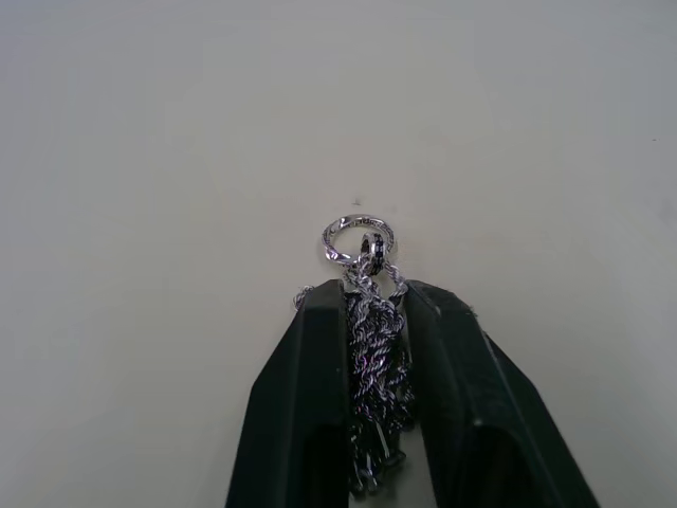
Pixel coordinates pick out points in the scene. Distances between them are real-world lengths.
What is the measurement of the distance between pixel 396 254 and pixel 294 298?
2.6 centimetres

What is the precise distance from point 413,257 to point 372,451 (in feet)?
0.139

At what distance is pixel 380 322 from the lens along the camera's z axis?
0.093 meters

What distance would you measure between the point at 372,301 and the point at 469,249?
2.5 cm

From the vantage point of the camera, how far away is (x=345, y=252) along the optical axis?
0.102 metres

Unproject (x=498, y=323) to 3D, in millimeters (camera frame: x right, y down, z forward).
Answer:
(32, 14, 84)

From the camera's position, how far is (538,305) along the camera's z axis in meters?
0.087

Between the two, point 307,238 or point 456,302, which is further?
point 307,238

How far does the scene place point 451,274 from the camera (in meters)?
0.092

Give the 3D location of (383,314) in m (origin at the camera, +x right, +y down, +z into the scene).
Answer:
(0.010, 0.014, 0.094)

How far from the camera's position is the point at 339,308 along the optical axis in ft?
0.258

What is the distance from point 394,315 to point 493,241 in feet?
0.097

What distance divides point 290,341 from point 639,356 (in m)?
0.068

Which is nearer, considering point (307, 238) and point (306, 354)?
point (306, 354)

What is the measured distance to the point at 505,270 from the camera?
92mm

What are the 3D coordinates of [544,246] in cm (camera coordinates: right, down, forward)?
(4.8, -0.2, 9.7)

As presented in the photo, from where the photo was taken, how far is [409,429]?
0.080 metres

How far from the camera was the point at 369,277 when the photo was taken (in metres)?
0.099

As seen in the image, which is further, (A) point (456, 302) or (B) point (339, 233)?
(B) point (339, 233)

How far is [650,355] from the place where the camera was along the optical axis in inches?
3.18
